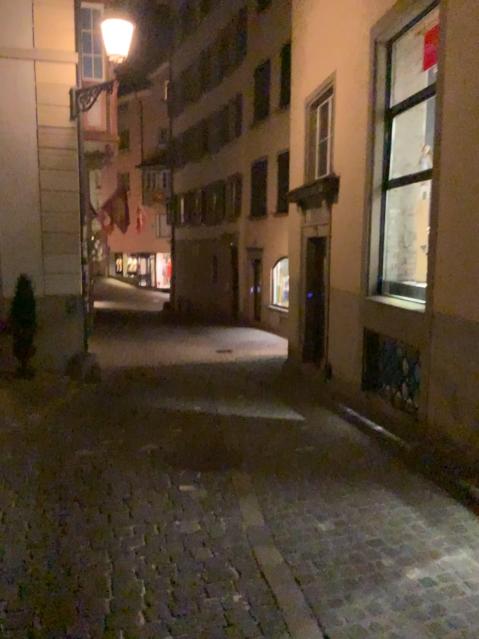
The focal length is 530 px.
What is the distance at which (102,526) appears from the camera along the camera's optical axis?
3369 millimetres

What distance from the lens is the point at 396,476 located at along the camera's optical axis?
4.26 m

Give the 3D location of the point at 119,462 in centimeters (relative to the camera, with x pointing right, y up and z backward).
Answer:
(-103, -130, -462)

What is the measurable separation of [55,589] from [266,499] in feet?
5.37

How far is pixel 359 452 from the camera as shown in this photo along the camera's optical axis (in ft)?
15.9

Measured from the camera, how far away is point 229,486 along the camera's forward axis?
4121mm

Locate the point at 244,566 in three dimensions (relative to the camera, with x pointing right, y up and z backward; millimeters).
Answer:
(34, -1424, -2980)

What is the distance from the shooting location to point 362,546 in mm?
3160

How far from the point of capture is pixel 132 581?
278 cm

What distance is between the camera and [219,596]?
267 centimetres

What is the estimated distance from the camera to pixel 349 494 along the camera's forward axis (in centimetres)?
391

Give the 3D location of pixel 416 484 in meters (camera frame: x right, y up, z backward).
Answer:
(1.37, -1.32, -4.09)

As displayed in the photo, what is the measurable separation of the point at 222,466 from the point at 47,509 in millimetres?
1510

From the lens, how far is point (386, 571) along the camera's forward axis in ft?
9.48
